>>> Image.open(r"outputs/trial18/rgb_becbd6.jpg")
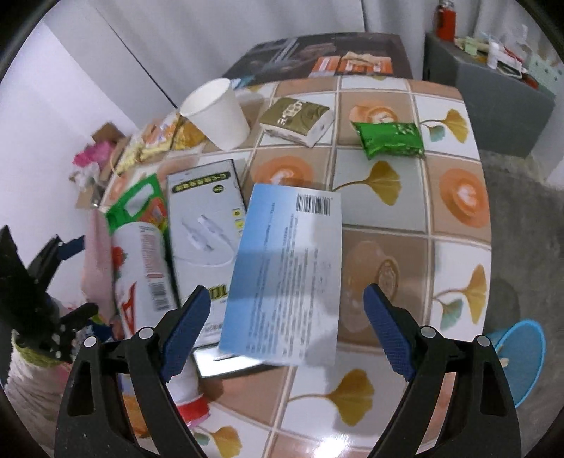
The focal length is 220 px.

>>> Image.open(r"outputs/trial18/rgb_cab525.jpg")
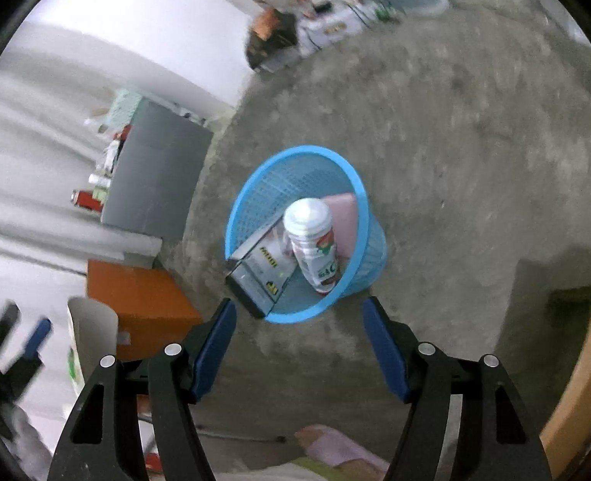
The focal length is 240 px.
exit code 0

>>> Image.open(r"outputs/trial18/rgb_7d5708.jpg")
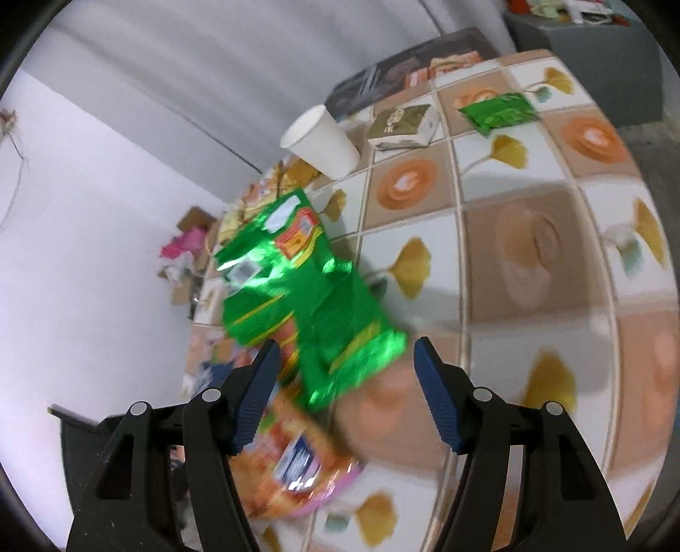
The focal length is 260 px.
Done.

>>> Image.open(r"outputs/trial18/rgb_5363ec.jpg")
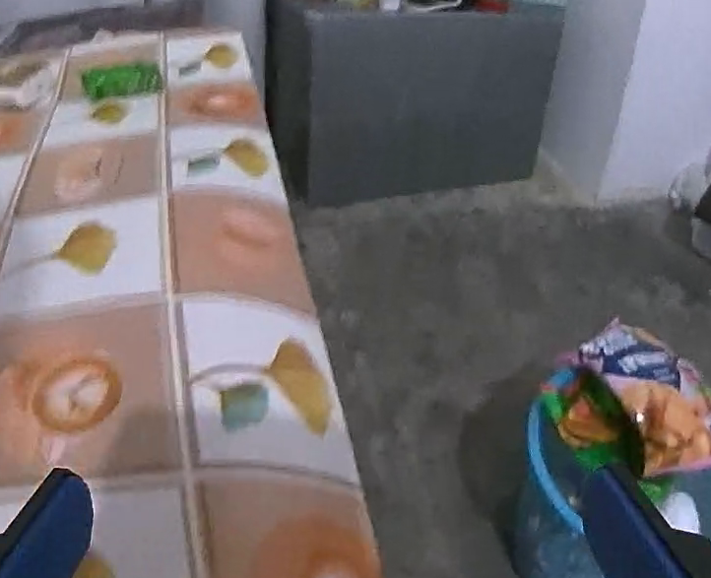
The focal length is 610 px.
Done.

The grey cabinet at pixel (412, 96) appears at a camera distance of 1141 mm.
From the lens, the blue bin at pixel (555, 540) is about 541 mm away.
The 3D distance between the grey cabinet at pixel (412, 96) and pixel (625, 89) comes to 483 mm.
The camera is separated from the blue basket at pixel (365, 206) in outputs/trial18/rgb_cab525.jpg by 270 mm.
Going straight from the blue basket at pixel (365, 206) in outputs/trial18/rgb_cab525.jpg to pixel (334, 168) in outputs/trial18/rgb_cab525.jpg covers 92 mm.
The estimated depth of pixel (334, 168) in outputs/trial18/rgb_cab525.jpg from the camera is 330 mm.
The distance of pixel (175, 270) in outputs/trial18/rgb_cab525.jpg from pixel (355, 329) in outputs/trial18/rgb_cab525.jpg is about 883 mm.
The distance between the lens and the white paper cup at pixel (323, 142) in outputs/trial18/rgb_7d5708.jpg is 284 mm.
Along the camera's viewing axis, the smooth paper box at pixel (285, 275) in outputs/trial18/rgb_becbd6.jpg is 138 mm out.
